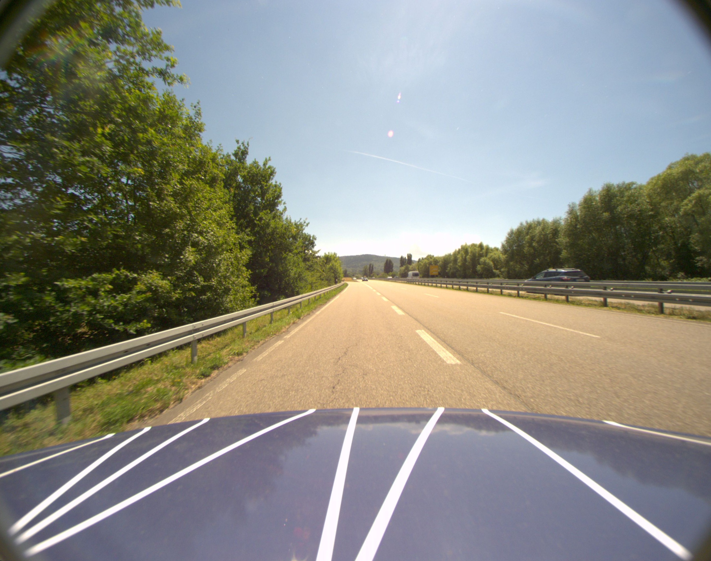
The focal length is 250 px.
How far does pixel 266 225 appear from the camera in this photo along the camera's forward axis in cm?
1397

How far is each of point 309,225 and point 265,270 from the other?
3.84 meters

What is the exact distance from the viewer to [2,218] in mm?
4812

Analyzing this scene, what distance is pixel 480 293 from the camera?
21.4 m

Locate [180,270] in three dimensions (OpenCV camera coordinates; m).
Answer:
(-4.58, -0.34, 6.47)

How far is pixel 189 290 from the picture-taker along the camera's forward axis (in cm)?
644

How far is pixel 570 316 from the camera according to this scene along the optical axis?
9.22m

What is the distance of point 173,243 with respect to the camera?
262 inches

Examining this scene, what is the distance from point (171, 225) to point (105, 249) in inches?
73.8

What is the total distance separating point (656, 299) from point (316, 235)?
2774 cm

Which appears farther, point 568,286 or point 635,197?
point 635,197

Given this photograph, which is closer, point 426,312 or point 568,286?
point 426,312

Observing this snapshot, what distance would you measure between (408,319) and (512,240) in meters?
45.6

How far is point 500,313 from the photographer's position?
1047 centimetres

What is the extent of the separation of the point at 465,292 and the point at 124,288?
23072mm

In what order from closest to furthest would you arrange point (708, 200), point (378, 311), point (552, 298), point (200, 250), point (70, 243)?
1. point (70, 243)
2. point (200, 250)
3. point (378, 311)
4. point (552, 298)
5. point (708, 200)

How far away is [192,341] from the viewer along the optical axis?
4595 millimetres

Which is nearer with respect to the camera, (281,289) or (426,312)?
(426,312)

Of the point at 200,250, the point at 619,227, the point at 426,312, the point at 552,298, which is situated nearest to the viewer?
the point at 200,250

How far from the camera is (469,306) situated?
517 inches

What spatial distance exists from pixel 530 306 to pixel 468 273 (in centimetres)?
5100

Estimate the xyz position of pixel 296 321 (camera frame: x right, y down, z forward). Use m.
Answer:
(-2.29, 1.44, 9.48)

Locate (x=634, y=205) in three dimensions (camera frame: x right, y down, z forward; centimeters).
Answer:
(3043, -847, 2735)
